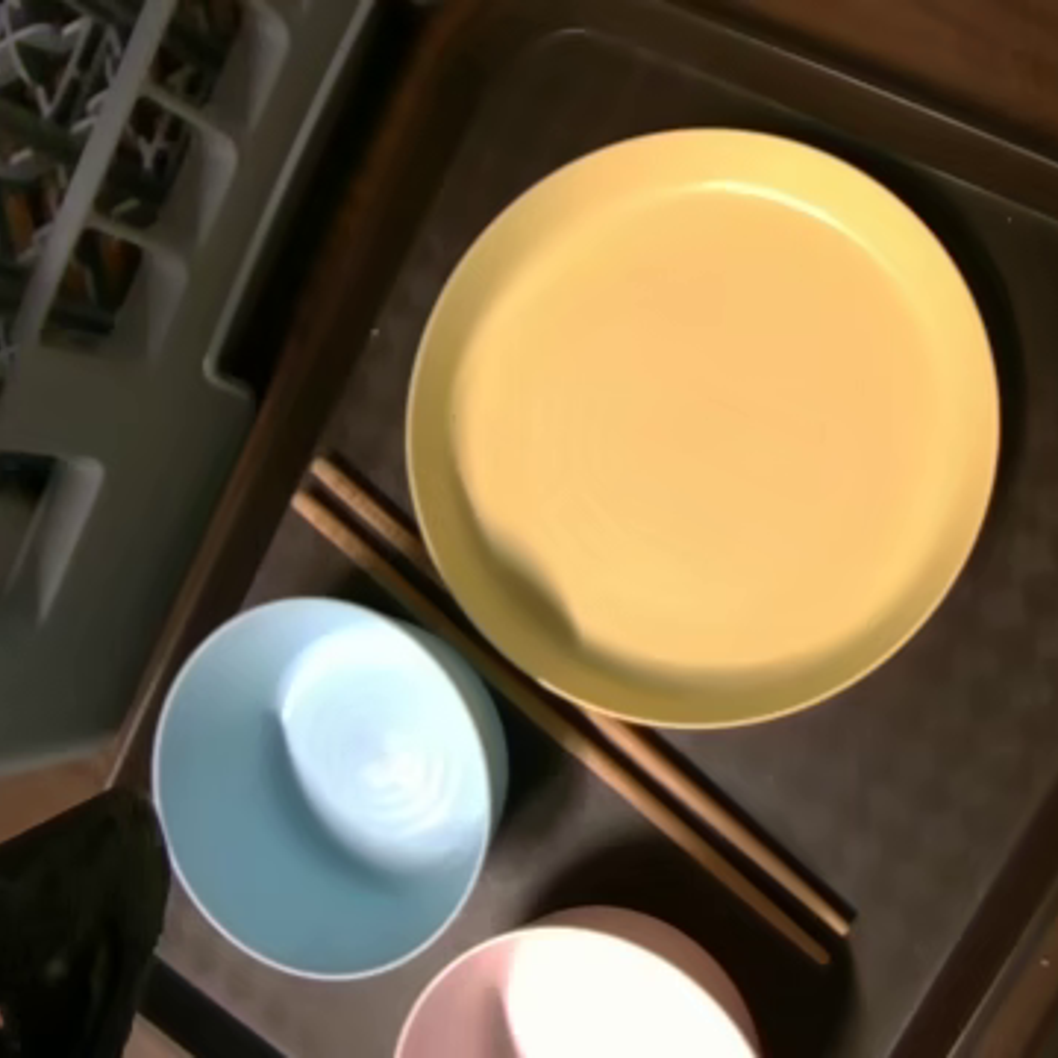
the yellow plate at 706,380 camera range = 31 cm
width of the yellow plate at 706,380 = 19 cm
